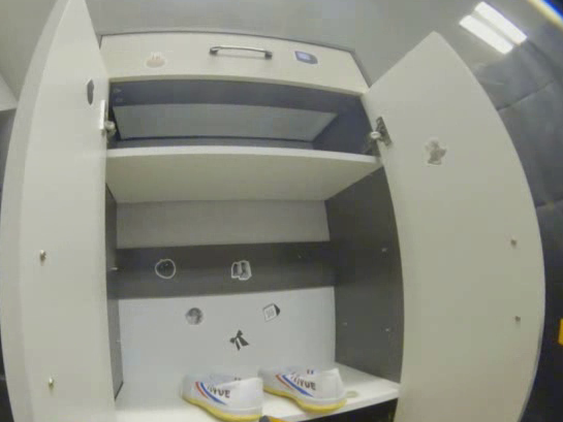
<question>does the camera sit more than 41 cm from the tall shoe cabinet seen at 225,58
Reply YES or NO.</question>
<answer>YES</answer>
